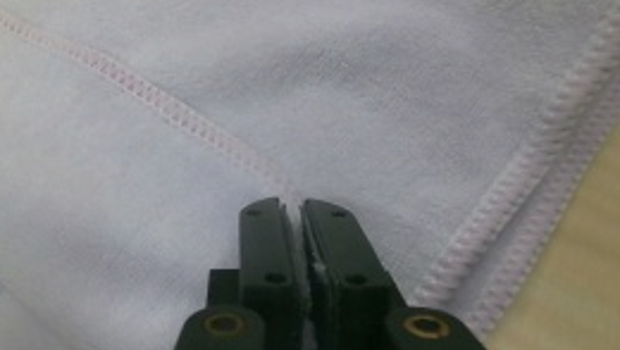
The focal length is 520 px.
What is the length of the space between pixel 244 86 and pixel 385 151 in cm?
4.0

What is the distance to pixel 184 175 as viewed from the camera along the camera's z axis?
0.117 metres

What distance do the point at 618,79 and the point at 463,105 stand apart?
0.098 feet

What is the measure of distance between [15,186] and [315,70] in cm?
8.0

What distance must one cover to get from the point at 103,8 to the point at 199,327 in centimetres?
12.8

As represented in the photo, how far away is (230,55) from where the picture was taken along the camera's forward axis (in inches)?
5.27

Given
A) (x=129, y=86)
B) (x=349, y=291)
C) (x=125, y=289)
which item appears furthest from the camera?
(x=129, y=86)

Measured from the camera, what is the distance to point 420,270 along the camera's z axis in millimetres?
95

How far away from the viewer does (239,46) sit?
13.5 cm

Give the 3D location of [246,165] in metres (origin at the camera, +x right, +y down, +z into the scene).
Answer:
(-0.014, -0.002, 0.115)

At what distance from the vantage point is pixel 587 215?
120 millimetres

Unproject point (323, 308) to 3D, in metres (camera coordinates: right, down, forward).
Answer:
(0.002, 0.022, 0.083)

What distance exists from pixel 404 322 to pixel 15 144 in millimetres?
114

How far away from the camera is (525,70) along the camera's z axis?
0.121 m

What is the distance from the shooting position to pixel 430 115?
11.7cm

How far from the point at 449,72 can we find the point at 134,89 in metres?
0.080

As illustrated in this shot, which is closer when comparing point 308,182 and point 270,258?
point 270,258

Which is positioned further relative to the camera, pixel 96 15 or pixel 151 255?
pixel 96 15

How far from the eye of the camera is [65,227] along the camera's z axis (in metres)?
0.114

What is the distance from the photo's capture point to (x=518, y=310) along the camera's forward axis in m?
0.102

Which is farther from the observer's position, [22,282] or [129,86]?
[129,86]

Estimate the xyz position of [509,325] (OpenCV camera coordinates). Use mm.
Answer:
(38, 29, 103)

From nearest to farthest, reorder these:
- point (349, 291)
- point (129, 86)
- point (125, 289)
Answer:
point (349, 291)
point (125, 289)
point (129, 86)
